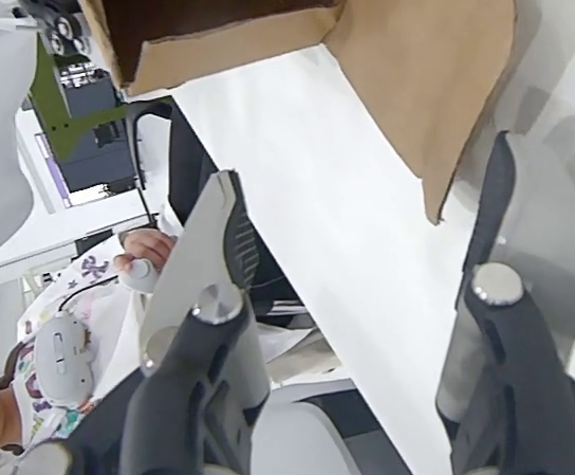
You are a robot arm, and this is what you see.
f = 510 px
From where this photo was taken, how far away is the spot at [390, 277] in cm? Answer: 23.2 cm
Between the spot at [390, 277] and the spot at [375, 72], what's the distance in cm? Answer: 10.5 cm
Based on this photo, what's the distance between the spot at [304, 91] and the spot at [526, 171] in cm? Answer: 16.2 cm
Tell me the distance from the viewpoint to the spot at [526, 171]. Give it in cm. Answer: 8.9 cm
